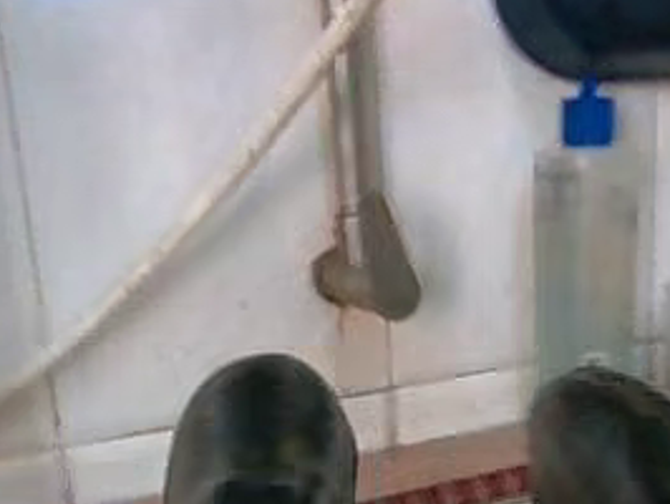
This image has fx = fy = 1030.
- Distance from camera to point (x=638, y=202): does it exceed 41 cm?
a: Yes b: No
- a
- Distance from camera to point (x=326, y=61): does it exceed 30 cm?
a: Yes b: No
- a
- Distance from camera to point (x=6, y=379): does it exceed 26 cm?
a: No b: Yes
- b
- Distance from camera to point (x=562, y=212): does it exceed 40 cm?
a: Yes b: No
- a
- Distance from camera to point (x=144, y=207): does it exceed 20 cm?
a: No b: Yes
- b
- Distance from camera to point (x=457, y=220): does it exceed 100 cm?
a: Yes b: No
- b
- What's the distance from my viewpoint to point (x=625, y=86)?
a: 62 cm b: 35 cm
- a
